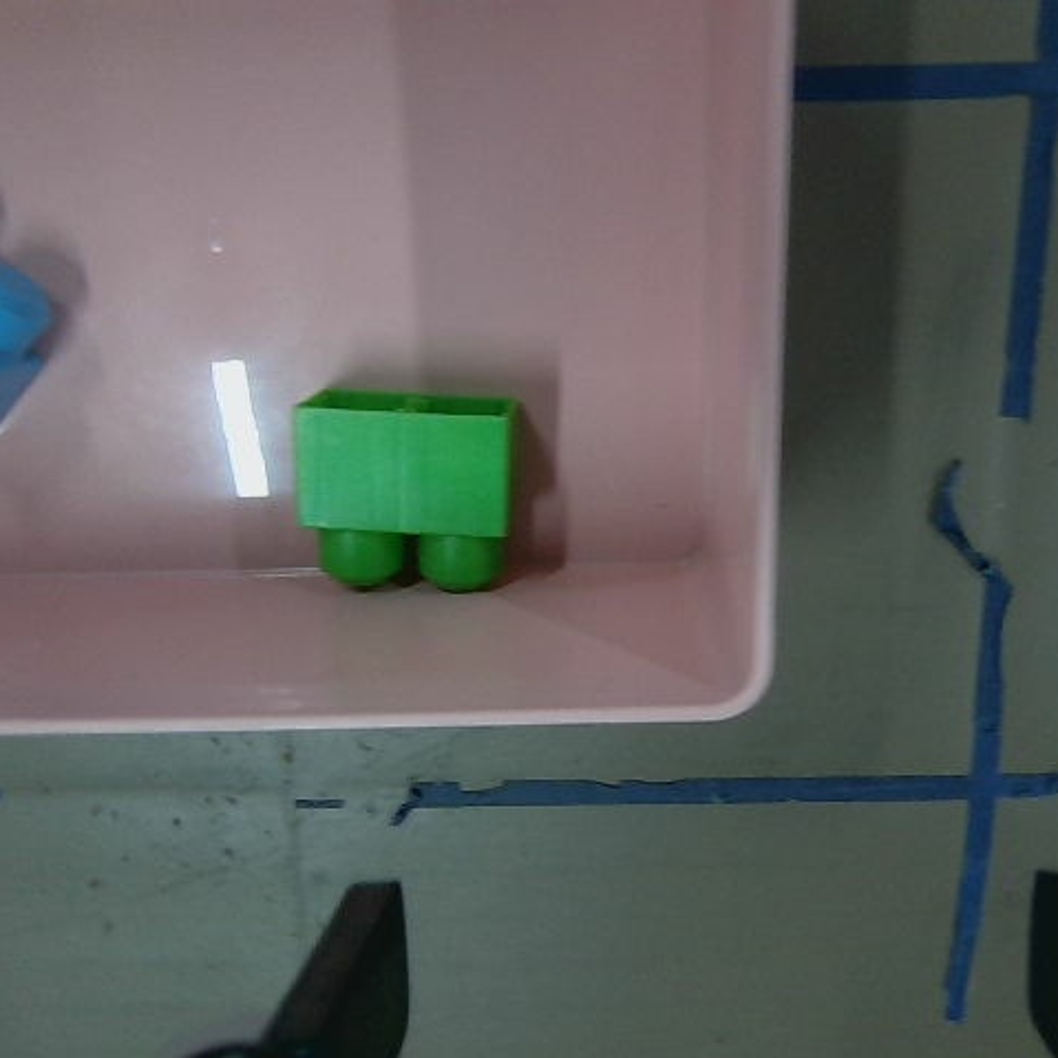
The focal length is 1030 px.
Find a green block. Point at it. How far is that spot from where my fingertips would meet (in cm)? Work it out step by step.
Where the fingertips would meet: pixel (711, 900), depth ≈ 16.0 cm
Green block: pixel (418, 464), depth ≈ 30.9 cm
Forward = object depth - fingertip depth = 30.9 - 16.0 = 14.9 cm
Right of the fingertips ≈ -7.7 cm
Down from the fingertips ≈ -7.7 cm
Total distance = √(forward² + right² + down²) = √(14.9² + (-7.7)² + (-7.7)²) = 18.5 cm
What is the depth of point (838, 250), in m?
0.327
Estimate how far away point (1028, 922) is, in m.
0.396
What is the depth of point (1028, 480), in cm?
34.8
